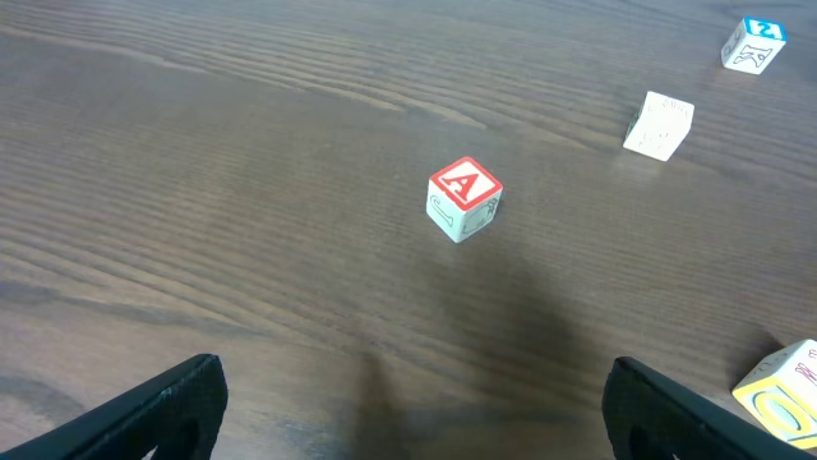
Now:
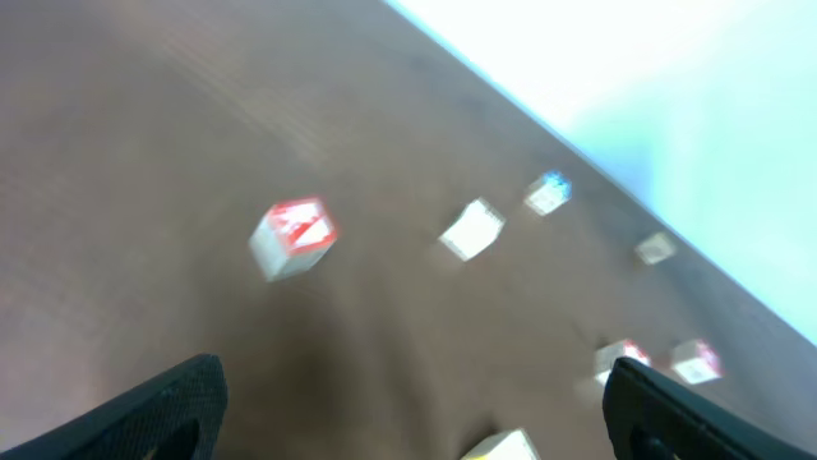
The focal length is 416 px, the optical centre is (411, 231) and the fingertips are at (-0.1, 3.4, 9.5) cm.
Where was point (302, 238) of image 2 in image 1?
[472, 191]
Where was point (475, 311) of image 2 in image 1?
[697, 213]
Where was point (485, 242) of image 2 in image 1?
[681, 130]
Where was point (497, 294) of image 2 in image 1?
[720, 186]
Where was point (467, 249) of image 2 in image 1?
[662, 149]
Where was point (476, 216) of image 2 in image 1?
[658, 108]
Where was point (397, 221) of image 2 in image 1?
[566, 145]
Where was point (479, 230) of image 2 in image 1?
[669, 122]
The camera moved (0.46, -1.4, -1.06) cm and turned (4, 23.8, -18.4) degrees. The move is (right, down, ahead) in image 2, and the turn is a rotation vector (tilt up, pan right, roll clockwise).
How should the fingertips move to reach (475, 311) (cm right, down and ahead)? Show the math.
In image 1: (697, 213)
Lens distortion: small
Corrected for the turn = (697, 213) rotated by (-4, -23.8, 18.4) degrees = (481, 295)
Parallax in y = 295 - 311 = -16 px
Pixels from centre = 295 - 231 = 64 px
Depth = (focal length * move down - pixels from centre * move ahead) / parallax = (416 * (-1.4) - 64 * (-1.06)) / (-16) = (-582.4 - (-67.84)) / (-16) = -514.56 / (-16) = 32.2 cm
Right of the camera = (x - centre x) * depth / focal length = (475 - 411) * 32.2 / 416 = 5.0 cm
Down from the camera = (y - centre y) * depth / focal length = (311 - 231) * 32.2 / 416 = 6.2 cm
From the fingertips = (right, down, depth) - fingertips = (5.0, 6.2, 32.2) - (-0.1, 3.4, 9.5) = (5.1, 2.8, 22.7) cm
If I closed now, would that point be between the fingertips? no
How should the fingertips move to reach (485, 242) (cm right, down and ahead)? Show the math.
In image 1: (681, 130)
Lens distortion: small
Corrected for the turn = (681, 130) rotated by (-4, -23.8, 18.4) degrees = (489, 224)
Parallax in y = 224 - 242 = -18 px
Pixels from centre = 224 - 231 = -7 px
Depth = (focal length * move down - pixels from centre * move ahead) / parallax = (416 * (-1.4) - (-7) * (-1.06)) / (-18) = (-582.4 - 7.42) / (-18) = -589.82 / (-18) = 32.8 cm
Right of the camera = (x - centre x) * depth / focal length = (485 - 411) * 32.8 / 416 = 5.8 cm
Down from the camera = (y - centre y) * depth / focal length = (242 - 231) * 32.8 / 416 = 0.9 cm
From the fingertips = (right, down, depth) - fingertips = (5.8, 0.9, 32.8) - (-0.1, 3.4, 9.5) = (5.9, -2.5, 23.3) cm
If I closed now, would that point be between the fingertips? no
